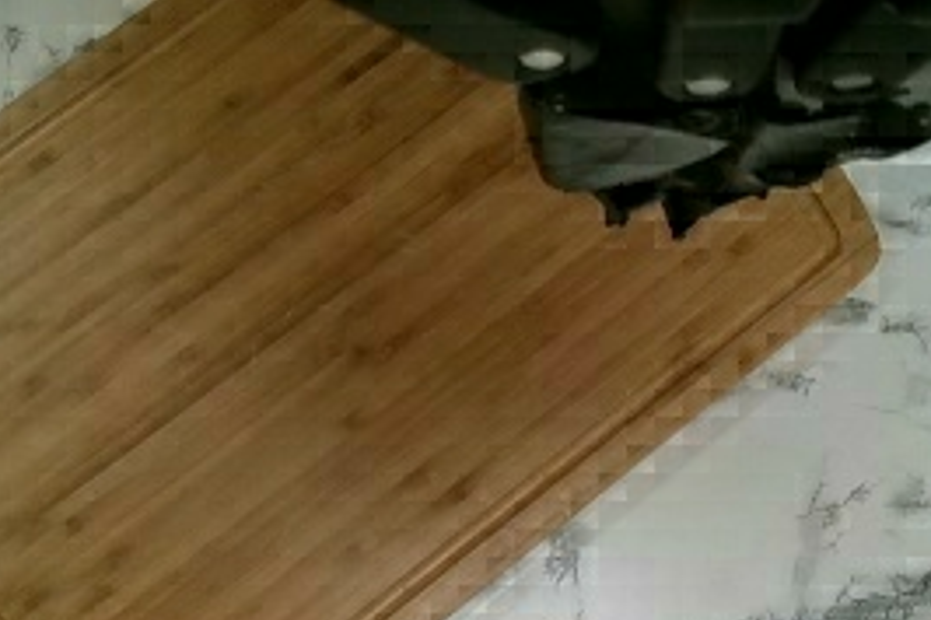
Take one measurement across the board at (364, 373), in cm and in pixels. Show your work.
True size ~ 29.3 cm
Edges: (98, 44), (514, 559)
Size in pixels = sqrt((514 - 98)**2 + (559 - 44)**2) = 662 px
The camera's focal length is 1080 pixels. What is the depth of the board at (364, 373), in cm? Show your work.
Distance from the camera = focal length * true size / size in pixels = 1080 * 29.3 / 662 = 47.8 cm
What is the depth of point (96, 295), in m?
0.460
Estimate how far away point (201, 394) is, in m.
0.452
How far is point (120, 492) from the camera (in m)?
0.445
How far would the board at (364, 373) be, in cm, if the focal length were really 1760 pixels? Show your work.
Distance from the camera = focal length * true size / size in pixels = 1760 * 29.3 / 662 = 77.9 cm
